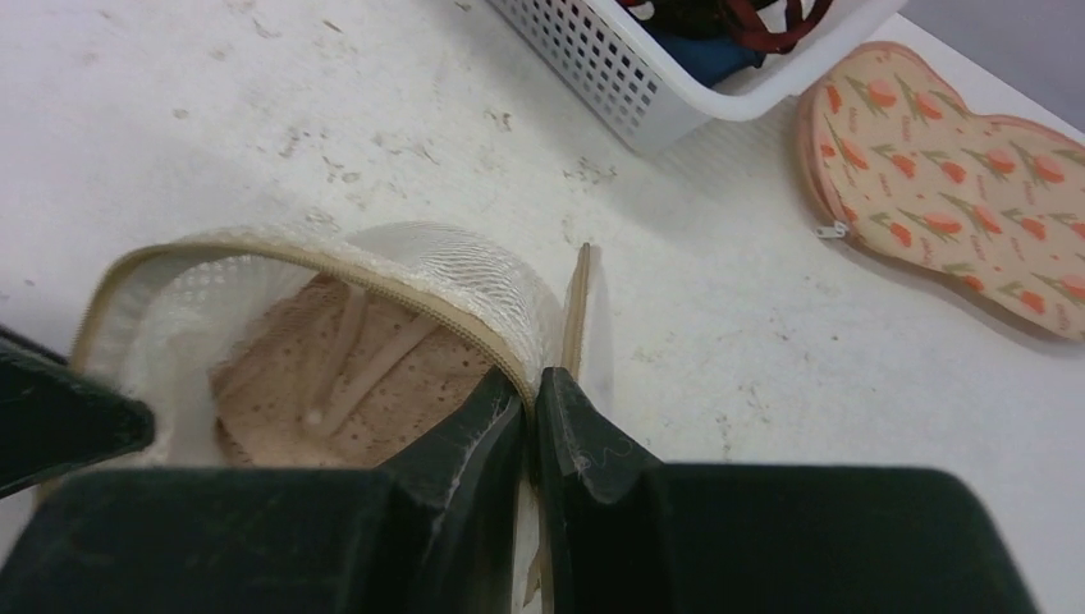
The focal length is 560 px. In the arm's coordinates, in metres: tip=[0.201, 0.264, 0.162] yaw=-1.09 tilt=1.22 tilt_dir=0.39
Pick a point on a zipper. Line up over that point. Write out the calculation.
Zipper: at (424, 301)
Spot straight below the gripper: (460, 438)
Error right in the image ≈ -0.029 m
Error up in the image ≈ 0.015 m
Image right, in the arm's axes = (cos(yaw), sin(yaw)) = (cos(-1.09), sin(-1.09)) = (0.462, -0.887)
Image up, in the arm's axes = (-sin(yaw), cos(yaw)) = (0.887, 0.462)
Move = error right × image right + error up × image up = -0.029 × (0.462, -0.887) + 0.015 × (0.887, 0.462) = (0.000, 0.033) m
Goal = tip + move = (0.201, 0.264) + (0.000, 0.033) = (0.201, 0.297) m
Length of the move = √(0.000² + 0.033²) = 0.033 m
Already lined up (within 0.02 m)? 0.033 ≥ 0.02, so no
